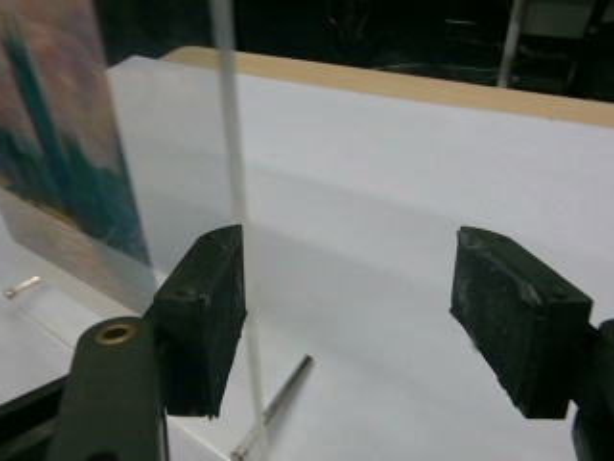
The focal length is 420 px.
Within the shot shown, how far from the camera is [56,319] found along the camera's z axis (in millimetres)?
302

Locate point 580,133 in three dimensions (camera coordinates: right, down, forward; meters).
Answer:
(0.251, -0.089, 0.376)

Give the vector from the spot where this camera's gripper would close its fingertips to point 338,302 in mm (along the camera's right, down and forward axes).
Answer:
(11, 42, 169)

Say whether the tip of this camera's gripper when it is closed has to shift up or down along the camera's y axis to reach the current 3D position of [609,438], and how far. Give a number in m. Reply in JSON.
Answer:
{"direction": "down", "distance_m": 0.026}

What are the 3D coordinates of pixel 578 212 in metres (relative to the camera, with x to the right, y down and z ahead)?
(0.207, -0.014, 0.312)

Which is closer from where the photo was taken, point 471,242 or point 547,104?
point 471,242

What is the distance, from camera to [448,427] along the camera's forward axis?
0.709 feet

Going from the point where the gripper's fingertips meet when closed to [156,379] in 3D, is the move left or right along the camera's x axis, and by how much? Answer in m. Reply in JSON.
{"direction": "left", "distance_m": 0.032}

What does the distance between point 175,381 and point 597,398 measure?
0.231 ft

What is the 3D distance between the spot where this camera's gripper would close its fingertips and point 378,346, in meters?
0.16

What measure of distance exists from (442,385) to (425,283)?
7.2 cm

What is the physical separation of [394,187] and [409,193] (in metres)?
0.01

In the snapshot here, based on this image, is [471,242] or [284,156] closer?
[471,242]

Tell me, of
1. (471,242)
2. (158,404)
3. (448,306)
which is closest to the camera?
(158,404)

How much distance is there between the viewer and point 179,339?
72 millimetres

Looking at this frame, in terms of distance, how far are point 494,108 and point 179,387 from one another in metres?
0.48

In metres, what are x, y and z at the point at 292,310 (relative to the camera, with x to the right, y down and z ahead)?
(-0.010, 0.054, 0.282)

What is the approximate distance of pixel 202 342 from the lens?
0.236 feet

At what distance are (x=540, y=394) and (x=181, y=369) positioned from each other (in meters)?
0.06

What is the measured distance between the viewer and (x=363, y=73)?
56.4cm

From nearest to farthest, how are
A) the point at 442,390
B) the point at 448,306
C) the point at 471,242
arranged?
the point at 471,242 → the point at 442,390 → the point at 448,306

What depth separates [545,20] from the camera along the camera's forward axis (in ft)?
4.51

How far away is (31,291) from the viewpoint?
32.5 centimetres

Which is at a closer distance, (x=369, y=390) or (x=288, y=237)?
(x=369, y=390)

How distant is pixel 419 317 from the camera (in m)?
0.27

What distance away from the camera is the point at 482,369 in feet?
0.77
